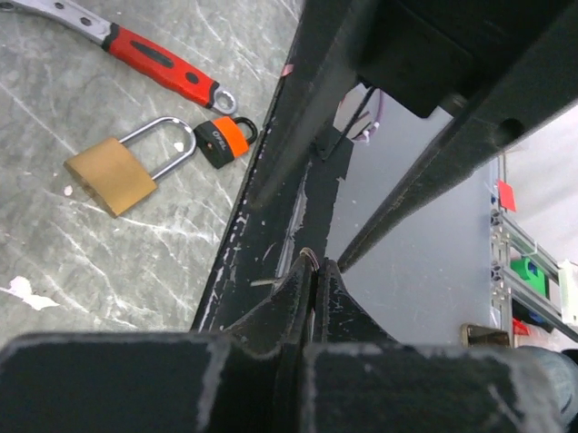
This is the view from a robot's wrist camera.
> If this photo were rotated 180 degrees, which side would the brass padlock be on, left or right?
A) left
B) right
B) right
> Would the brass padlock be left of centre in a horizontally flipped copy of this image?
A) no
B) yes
A) no
